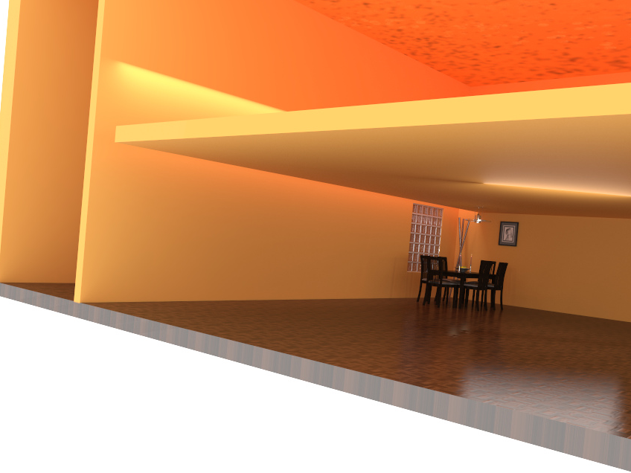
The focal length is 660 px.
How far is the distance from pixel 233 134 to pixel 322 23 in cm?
475

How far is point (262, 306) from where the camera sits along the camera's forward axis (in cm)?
828

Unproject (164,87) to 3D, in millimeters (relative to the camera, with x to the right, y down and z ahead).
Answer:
(-1756, -1738, 7740)

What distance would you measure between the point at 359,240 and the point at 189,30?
436cm

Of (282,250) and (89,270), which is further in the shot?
(282,250)

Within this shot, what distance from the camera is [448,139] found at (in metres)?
4.85

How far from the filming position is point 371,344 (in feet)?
19.4

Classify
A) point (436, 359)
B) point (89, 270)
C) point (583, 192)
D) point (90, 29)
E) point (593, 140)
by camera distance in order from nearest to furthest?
point (593, 140) < point (436, 359) < point (89, 270) < point (583, 192) < point (90, 29)

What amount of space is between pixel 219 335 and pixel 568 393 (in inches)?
112

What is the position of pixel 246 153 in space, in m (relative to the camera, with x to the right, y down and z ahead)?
(-0.70, -0.85, 6.78)

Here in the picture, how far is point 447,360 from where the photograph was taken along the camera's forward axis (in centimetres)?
543

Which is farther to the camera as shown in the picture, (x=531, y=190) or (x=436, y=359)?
(x=531, y=190)

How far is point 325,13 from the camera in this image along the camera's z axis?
9.68 m

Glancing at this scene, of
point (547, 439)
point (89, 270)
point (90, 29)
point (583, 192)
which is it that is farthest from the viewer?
point (90, 29)

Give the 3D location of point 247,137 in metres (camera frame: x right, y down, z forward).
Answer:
(-0.58, -0.84, 5.63)

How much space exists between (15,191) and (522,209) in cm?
774

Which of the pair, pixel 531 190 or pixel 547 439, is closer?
pixel 547 439

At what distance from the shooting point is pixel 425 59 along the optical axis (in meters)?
11.5

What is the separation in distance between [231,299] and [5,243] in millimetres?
2965

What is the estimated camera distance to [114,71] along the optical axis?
285 inches

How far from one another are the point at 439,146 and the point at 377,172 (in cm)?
220

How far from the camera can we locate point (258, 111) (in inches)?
350

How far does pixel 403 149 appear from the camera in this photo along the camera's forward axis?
5556mm
